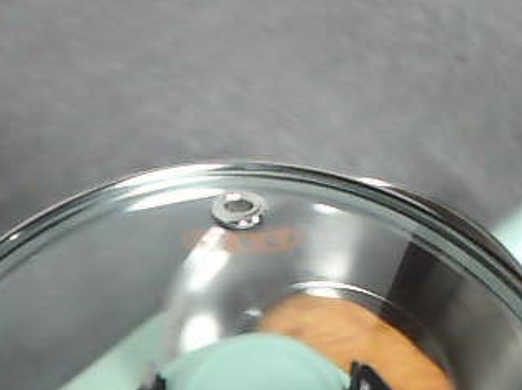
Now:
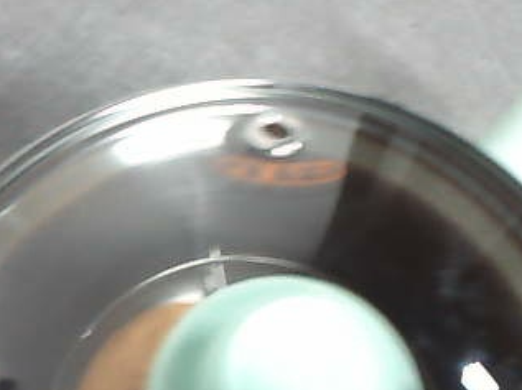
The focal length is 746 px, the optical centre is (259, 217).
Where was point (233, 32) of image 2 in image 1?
[345, 147]
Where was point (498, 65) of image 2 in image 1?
out of view
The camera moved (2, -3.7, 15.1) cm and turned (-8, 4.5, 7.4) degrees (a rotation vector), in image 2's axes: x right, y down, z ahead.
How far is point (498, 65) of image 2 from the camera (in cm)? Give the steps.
In image 1: out of view, so can't triangulate
Depth: about 36.6 cm
